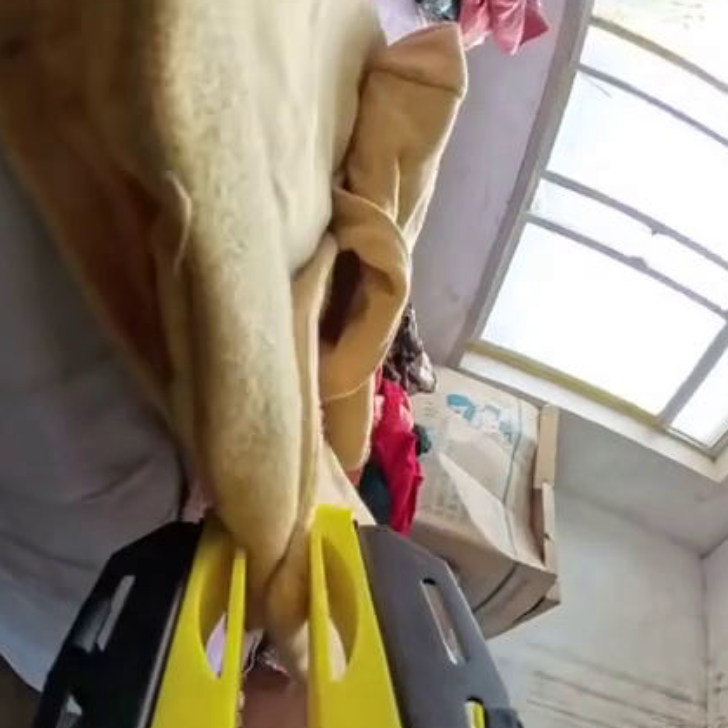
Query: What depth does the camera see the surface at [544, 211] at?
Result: Approx. 240 centimeters.
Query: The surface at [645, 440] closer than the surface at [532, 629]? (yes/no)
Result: No.
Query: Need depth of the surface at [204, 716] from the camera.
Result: Approx. 6 centimeters.
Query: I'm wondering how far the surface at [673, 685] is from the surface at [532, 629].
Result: Approx. 102 centimeters.
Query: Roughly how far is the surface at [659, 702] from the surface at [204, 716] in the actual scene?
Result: Approx. 310 centimeters.
